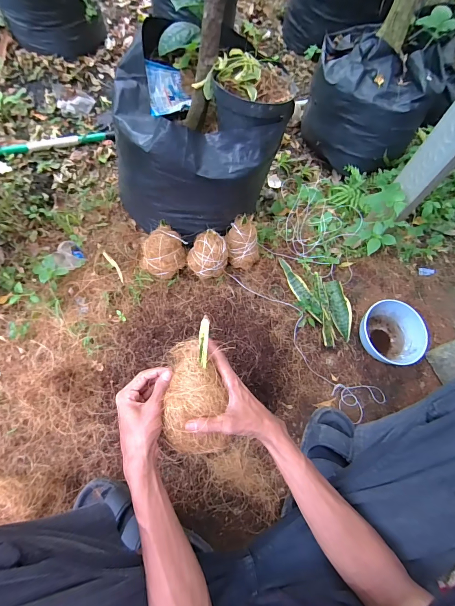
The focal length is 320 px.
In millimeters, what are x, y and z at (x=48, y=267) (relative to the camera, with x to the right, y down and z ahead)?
(-378, -72, 672)

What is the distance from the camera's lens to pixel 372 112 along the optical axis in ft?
2.626

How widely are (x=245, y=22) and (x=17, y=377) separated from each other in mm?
1427

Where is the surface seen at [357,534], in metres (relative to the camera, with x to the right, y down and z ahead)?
(0.152, 0.273, 0.362)

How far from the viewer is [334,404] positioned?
70.0 centimetres

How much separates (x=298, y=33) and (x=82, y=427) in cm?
140.9

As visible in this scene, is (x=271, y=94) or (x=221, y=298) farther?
(x=221, y=298)

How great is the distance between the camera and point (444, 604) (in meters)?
0.275

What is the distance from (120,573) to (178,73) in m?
0.860

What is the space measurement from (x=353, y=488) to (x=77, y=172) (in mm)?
932

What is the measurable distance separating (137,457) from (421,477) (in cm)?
33.3

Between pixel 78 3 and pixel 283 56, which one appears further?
pixel 283 56

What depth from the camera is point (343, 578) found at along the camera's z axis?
363 mm

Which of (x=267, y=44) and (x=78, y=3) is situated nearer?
(x=78, y=3)

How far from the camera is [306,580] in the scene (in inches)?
14.90

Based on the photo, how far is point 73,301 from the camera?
695 mm

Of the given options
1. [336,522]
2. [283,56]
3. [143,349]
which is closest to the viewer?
[336,522]

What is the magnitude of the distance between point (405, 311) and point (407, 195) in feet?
0.857

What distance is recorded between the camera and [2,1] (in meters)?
0.912

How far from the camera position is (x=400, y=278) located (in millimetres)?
846

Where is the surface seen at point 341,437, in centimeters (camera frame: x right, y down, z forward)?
(22.8, 27.0, 62.1)

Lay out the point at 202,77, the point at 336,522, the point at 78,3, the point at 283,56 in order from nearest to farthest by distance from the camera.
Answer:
the point at 336,522
the point at 202,77
the point at 78,3
the point at 283,56

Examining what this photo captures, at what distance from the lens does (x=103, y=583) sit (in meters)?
0.317
